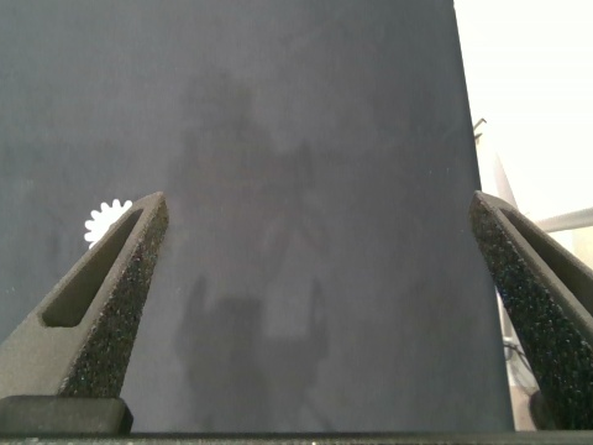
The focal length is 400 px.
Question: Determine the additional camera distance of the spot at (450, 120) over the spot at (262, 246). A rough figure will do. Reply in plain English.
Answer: Measured from the camera, the spot at (450, 120) sits behind the spot at (262, 246) by 6 cm.

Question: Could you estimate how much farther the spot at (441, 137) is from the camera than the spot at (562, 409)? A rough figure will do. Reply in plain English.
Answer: From the camera, the spot at (441, 137) is more distant than the spot at (562, 409) by 33 cm.

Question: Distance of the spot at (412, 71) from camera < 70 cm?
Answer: yes

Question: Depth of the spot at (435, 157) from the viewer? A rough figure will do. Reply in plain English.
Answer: The spot at (435, 157) is at a depth of 41 cm.

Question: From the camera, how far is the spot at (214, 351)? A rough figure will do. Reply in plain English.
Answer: The depth of the spot at (214, 351) is 34 cm.

